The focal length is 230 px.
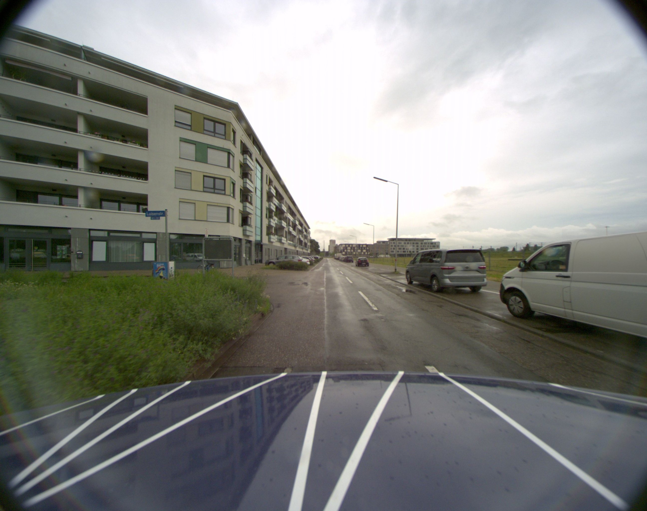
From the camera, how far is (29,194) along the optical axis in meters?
18.9

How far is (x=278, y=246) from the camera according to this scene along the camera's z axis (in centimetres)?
4573

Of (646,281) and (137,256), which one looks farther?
(137,256)

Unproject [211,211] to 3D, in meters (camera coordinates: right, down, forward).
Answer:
(-11.14, -4.50, 22.25)

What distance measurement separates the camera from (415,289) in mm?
11478

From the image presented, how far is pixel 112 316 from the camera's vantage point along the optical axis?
3.82m

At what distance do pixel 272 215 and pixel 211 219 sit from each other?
61.8 feet

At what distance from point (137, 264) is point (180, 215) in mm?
5435

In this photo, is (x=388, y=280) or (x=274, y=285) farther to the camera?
(x=388, y=280)

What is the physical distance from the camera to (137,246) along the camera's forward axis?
63.8 ft

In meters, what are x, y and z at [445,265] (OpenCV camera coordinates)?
(4.86, 0.31, 9.16)

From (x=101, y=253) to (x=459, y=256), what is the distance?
2502 centimetres

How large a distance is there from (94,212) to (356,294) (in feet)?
70.6

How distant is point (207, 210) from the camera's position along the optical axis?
2203 centimetres

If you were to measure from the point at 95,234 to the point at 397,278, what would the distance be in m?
23.6

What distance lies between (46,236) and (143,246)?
560 cm

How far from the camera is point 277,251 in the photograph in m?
45.2

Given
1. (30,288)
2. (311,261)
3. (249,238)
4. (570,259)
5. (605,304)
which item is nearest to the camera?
(605,304)

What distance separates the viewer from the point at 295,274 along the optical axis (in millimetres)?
20187

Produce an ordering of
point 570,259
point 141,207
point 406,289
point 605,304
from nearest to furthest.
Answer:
point 605,304, point 570,259, point 406,289, point 141,207

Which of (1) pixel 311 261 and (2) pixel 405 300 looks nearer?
(2) pixel 405 300

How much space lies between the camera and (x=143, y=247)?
1966cm

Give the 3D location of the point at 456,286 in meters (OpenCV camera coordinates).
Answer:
(5.18, 1.10, 8.94)
